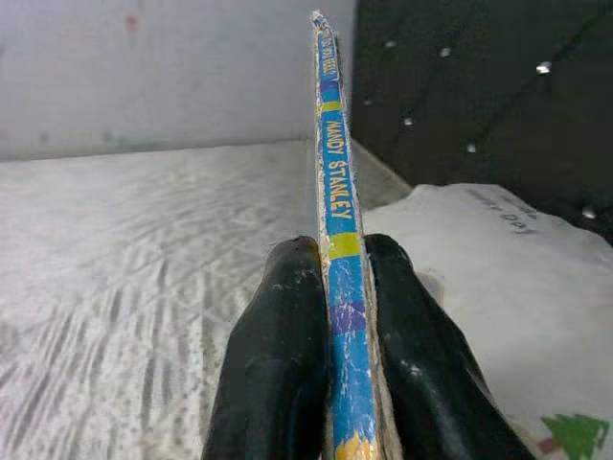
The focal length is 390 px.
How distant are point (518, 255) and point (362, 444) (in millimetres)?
506

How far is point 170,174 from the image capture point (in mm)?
1141

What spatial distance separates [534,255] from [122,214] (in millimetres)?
864

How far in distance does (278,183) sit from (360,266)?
1.032m

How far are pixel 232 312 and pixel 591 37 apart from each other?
67.7cm

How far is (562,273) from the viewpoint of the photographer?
0.454 m

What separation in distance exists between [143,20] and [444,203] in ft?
3.443

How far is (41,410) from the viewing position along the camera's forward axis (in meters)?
0.491

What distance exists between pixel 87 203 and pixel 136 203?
0.123 m

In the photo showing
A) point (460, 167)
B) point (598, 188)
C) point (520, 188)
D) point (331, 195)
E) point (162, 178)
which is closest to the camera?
point (331, 195)

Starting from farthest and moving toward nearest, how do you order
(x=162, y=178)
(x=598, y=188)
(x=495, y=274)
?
(x=162, y=178) > (x=598, y=188) > (x=495, y=274)

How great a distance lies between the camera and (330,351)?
6.6cm

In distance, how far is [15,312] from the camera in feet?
2.121

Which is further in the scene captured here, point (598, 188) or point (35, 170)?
point (35, 170)

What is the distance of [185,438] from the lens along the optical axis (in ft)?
1.514

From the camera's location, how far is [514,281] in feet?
1.522

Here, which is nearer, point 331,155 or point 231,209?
point 331,155

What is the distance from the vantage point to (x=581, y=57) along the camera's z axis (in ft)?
1.859

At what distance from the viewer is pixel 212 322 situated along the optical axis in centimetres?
62.9

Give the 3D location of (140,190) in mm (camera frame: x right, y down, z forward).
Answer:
(-458, -105, 1049)

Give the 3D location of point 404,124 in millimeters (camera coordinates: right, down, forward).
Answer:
(257, -284, 1051)

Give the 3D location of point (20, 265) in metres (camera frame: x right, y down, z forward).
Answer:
(-0.565, 0.072, 0.758)
